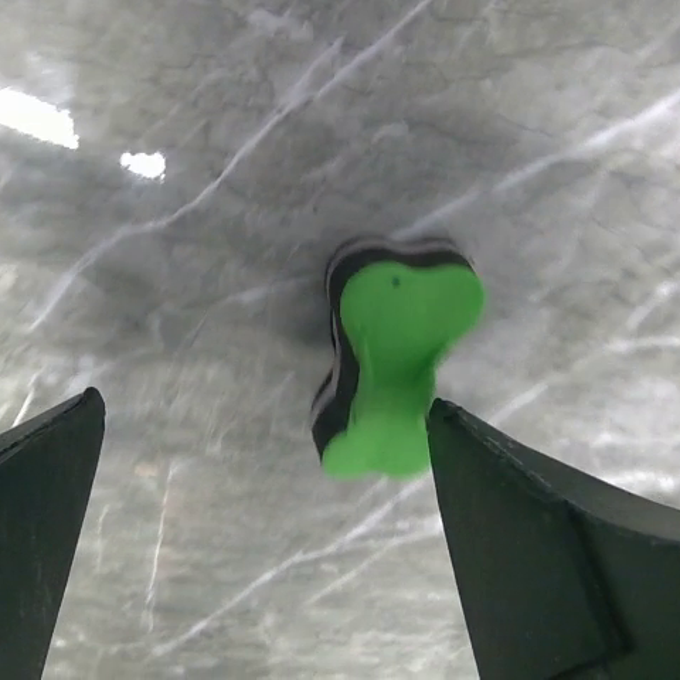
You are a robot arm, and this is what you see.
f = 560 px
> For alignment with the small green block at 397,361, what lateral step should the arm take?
35 millimetres right.
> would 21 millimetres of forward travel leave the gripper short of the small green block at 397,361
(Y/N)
N
